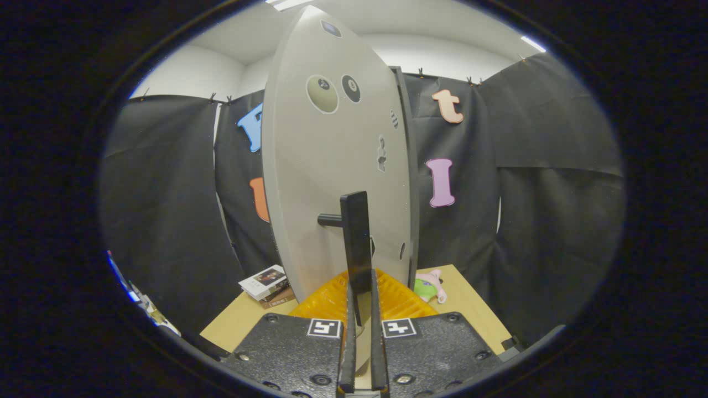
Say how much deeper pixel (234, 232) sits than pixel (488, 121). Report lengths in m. Looks like 0.187 m.
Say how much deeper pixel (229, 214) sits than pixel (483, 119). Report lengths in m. Looks like 0.163 m.
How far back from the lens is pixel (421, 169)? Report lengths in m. About 0.800 m.
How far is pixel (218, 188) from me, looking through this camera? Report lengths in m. It's about 0.875 m away.
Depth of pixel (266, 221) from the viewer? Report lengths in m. 0.916 m or so.
